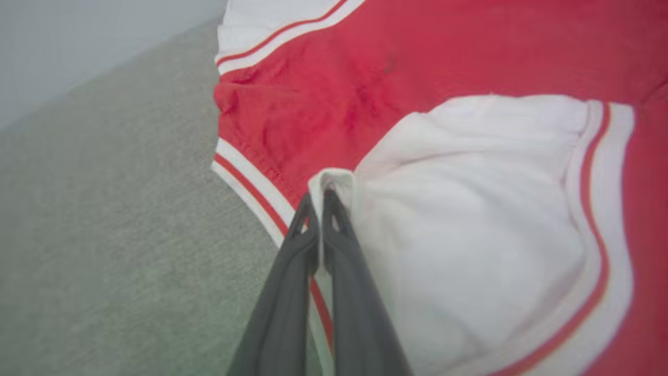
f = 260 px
Quick check: how far is the point at [206, 98] from the point at [465, 104]? I need it in millimetres.
=> 169 millimeters
Seen from the camera, which is farther off, the point at [206, 98] or the point at [465, 104]?
=> the point at [206, 98]
What depth would a depth sensor at the camera report for the point at [82, 338]? I need it in millimetres.
=> 112 millimeters
How much distance separates the camera from the point at [87, 271]? I need it in millimetres.
=> 128 millimeters
